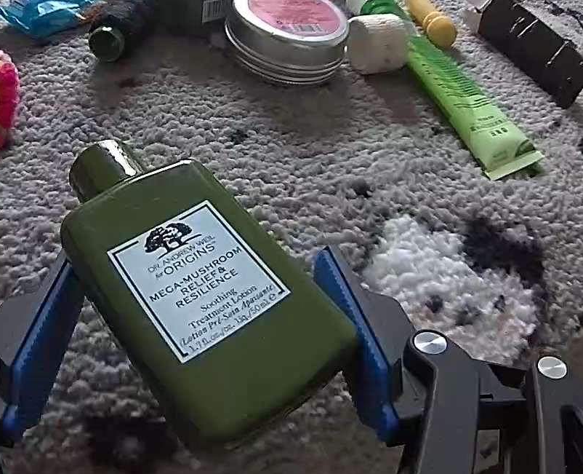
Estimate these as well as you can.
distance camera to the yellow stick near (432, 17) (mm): 282
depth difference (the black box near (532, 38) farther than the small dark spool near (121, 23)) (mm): 82
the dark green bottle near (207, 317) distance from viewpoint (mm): 86
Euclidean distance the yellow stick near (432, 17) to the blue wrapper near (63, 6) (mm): 247
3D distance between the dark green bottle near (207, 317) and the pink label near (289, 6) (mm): 193
